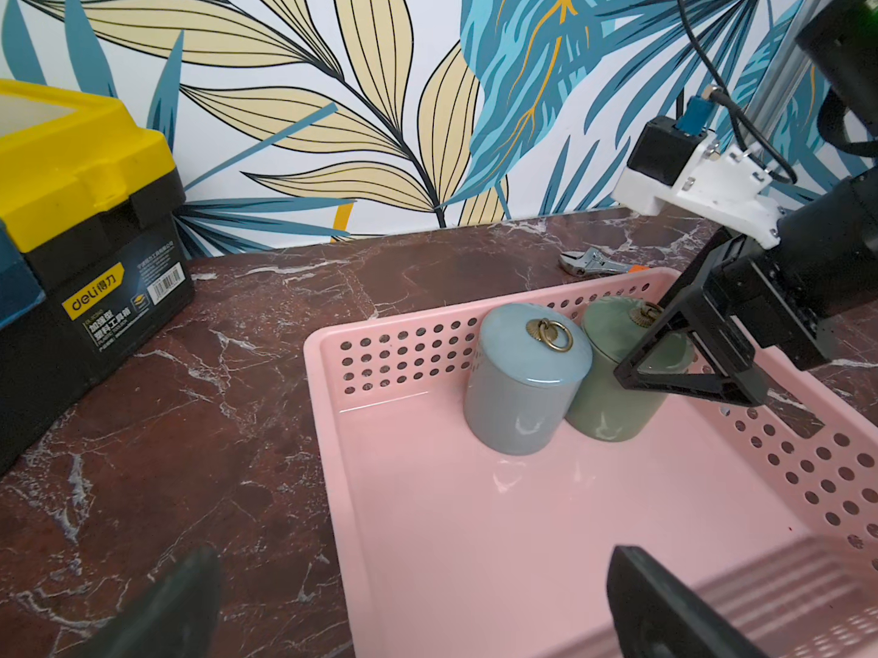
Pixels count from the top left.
Input: Does the basket seen at (x=817, y=536) appear on the left or right relative to the tool tip? Tell me briefly.
Output: My answer: right.
Input: In this picture, the blue-grey tea canister seen at (x=533, y=360) is left of the gripper or right? Tell me briefly.
Output: Right.
Input: hmm, the yellow-green canister seen at (x=610, y=412)... left of my hand or right? Tell me briefly.
Output: Right, no doubt.
Input: Along the viewing direction, how far away is the blue-grey tea canister seen at (x=533, y=360) in cm? Tell me briefly.
Output: 27.2 centimetres.
